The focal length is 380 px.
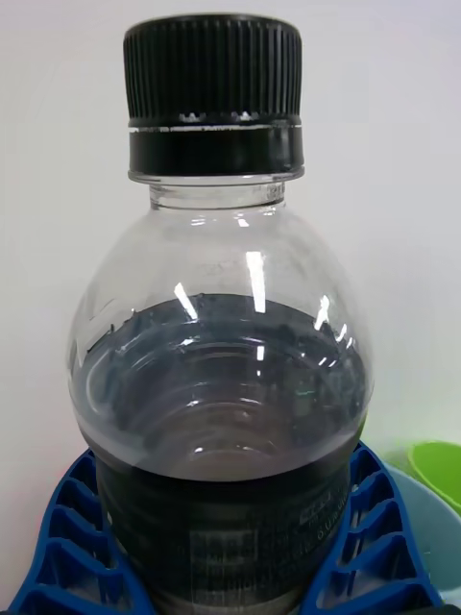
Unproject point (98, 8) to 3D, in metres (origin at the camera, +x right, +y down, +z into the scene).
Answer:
(-0.094, -0.216, 0.268)

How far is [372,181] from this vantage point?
34.3 cm

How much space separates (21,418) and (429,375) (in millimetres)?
417

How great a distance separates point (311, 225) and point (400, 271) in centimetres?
11.4

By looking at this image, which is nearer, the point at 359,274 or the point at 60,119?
the point at 60,119

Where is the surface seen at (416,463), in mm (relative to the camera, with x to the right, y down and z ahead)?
(220, 181, 440)

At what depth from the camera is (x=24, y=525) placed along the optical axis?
1.009 feet

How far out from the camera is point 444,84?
0.34 m

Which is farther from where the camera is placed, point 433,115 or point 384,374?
point 384,374

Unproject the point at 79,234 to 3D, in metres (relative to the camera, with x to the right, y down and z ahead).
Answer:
(-0.111, -0.055, 0.277)

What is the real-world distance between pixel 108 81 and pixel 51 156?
69 millimetres

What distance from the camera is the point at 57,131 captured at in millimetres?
270

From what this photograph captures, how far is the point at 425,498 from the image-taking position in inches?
13.79

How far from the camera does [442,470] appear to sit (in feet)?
1.46

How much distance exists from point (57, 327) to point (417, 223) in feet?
1.11

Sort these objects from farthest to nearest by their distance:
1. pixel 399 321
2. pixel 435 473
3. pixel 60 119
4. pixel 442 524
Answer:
pixel 435 473, pixel 399 321, pixel 442 524, pixel 60 119

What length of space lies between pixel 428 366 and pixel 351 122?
27.7 cm

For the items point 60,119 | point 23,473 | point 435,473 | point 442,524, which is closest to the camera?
point 60,119

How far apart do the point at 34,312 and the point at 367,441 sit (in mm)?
367

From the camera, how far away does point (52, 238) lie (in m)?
0.28

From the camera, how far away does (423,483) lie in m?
0.39

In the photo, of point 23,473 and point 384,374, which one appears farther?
point 384,374

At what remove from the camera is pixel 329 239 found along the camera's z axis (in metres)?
0.34
